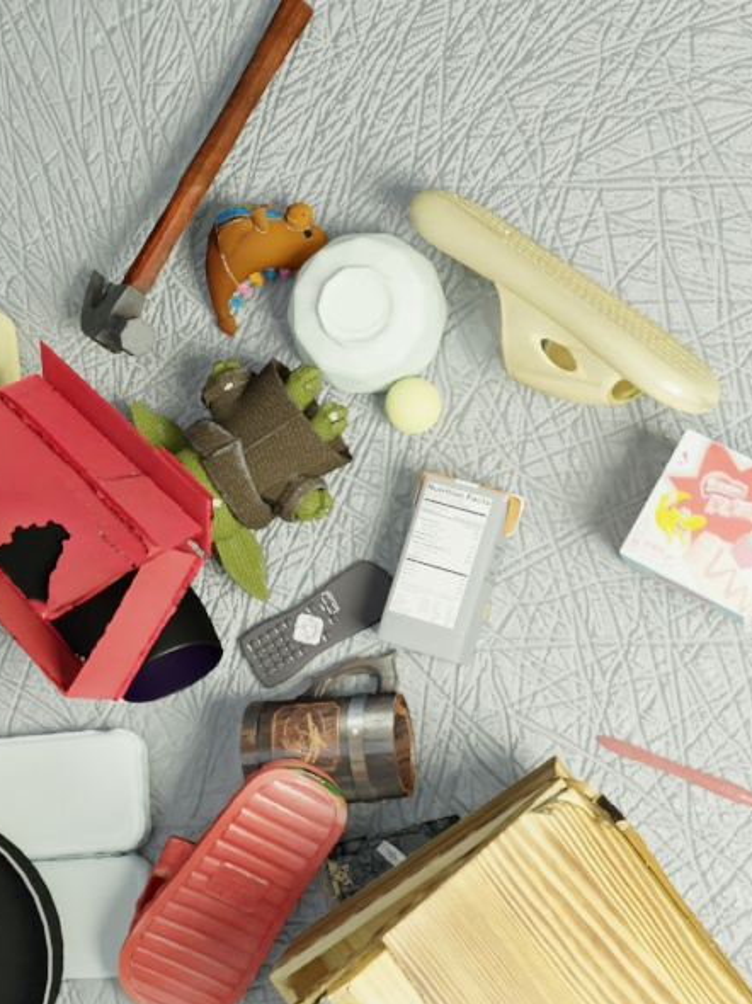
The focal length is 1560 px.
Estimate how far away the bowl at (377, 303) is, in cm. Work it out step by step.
Opposite edges: (287, 313), (448, 313)
Real size parallel to the image plane ≈ 11.5 cm
Apparent size = 448 - 287 = 161 px
Depth = focal length * real size / apparent size = 1560 * 11.5 / 161 = 111.4 cm
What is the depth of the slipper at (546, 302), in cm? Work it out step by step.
Opposite edges: (410, 200), (715, 406)
Real size parallel to the image plane ≈ 25.3 cm
Apparent size = sqrt((715 - 410)^2 + (406 - 200)^2) = 368 px
Depth = focal length * real size / apparent size = 1560 * 25.3 / 368 = 107.2 cm
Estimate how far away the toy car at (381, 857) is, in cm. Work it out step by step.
Opposite edges: (329, 903), (459, 816)
Real size parallel to the image plane ≈ 11.0 cm
Apparent size = sqrt((459 - 329)^2 + (903 - 816)^2) = 156 px
Depth = focal length * real size / apparent size = 1560 * 11.0 / 156 = 110.0 cm
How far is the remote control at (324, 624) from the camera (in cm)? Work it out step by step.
Opposite edges: (248, 665), (391, 576)
Real size parallel to the image plane ≈ 12.4 cm
Apparent size = sqrt((391 - 248)^2 + (665 - 576)^2) = 168 px
Depth = focal length * real size / apparent size = 1560 * 12.4 / 168 = 115.1 cm
